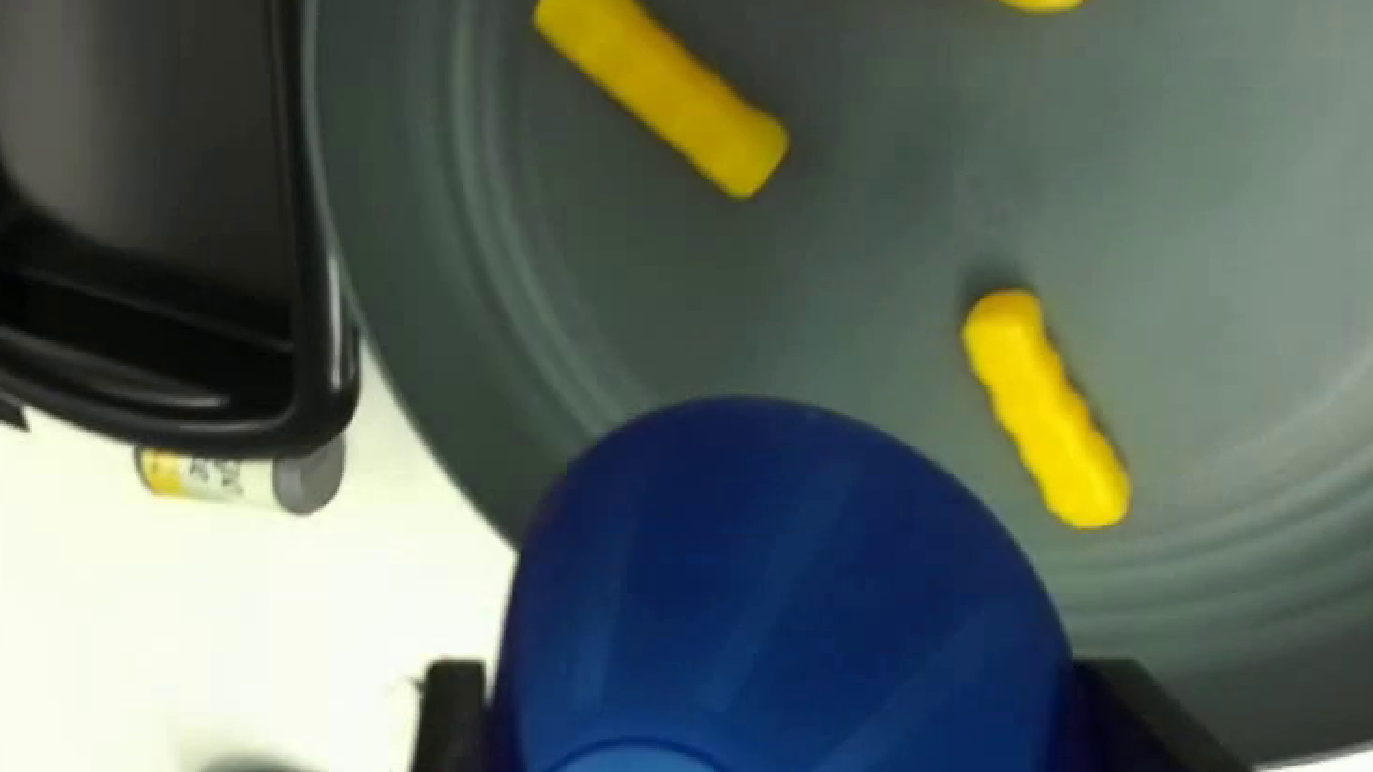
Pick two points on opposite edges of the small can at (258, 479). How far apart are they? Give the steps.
Real span ≈ 5.4 cm
Edge pixels: (145, 486), (343, 475)
Span in the image = √((343 − 145)² + (486 − 475)²) = 198 px
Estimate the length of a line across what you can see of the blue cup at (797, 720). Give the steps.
Real span ≈ 6.6 cm
Edge pixels: (498, 675), (1092, 765)
Span in the image = √((1092 − 498)² + (765 − 675)²) = 601 px
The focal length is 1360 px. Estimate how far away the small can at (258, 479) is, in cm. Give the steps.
Distance = focal length × real span / span in the image = 1360 × 5.4 / 198 = 37.1 cm
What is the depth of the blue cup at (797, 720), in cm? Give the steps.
Distance = focal length × real span / span in the image = 1360 × 6.6 / 601 = 14.9 cm
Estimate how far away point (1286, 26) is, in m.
0.216
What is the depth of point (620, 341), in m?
0.302
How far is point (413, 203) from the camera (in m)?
0.287
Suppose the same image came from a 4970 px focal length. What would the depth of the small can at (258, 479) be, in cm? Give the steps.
Distance = focal length × real span / span in the image = 4970 × 5.4 / 198 = 135.5 cm
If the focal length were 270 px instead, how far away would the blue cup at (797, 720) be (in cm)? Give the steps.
Distance = focal length × real span / span in the image = 270 × 6.6 / 601 = 3.0 cm
